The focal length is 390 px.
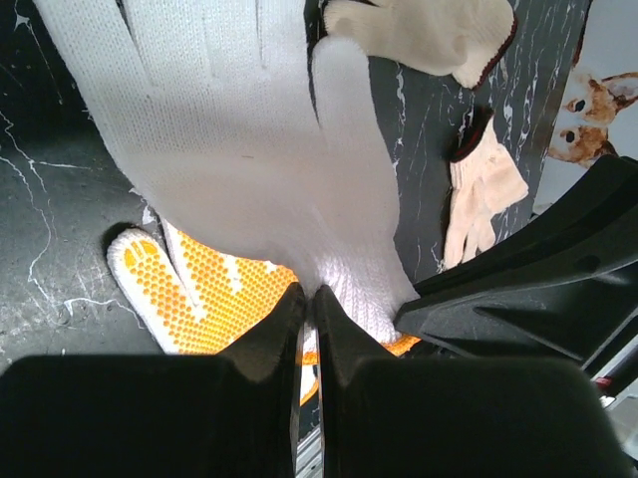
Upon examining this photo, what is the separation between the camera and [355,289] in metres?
0.167

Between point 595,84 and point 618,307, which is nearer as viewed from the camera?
point 618,307

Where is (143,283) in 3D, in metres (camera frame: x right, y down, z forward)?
(-0.081, 0.020, 0.187)

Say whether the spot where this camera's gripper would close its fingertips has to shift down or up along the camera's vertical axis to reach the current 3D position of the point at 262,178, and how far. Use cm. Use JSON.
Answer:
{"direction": "up", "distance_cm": 4.7}

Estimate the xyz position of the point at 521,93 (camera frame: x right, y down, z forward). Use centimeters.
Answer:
(23.5, -16.7, 43.1)

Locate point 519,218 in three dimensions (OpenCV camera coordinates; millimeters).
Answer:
(322, -37, 600)

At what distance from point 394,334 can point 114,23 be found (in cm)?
16.7

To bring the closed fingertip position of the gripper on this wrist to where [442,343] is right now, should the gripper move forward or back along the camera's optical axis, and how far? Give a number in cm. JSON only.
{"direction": "forward", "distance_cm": 3.2}

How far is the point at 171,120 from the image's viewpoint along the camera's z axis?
0.161 m

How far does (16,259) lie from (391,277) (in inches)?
6.10

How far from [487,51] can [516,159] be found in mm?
224

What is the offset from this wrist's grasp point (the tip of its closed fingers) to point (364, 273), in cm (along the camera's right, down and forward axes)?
(2.4, -0.5, 2.3)

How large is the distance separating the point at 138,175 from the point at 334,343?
0.112m

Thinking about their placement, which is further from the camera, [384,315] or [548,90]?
[548,90]

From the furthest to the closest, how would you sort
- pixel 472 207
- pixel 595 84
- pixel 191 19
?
pixel 595 84 > pixel 472 207 > pixel 191 19

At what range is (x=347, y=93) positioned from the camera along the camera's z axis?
20.0 cm

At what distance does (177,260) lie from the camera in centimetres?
19.6

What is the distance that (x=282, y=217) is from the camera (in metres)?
0.163

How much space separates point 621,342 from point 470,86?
25.0cm

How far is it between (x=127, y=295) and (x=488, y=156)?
0.360 meters

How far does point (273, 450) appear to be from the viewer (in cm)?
6.4

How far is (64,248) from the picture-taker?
6.41 inches

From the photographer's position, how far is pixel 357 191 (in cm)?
18.5

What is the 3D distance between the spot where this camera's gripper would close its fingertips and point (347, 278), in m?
0.024

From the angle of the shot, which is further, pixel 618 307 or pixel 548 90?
pixel 548 90

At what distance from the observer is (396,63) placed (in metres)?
0.265

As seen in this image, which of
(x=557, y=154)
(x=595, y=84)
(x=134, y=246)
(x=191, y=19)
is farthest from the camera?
(x=557, y=154)
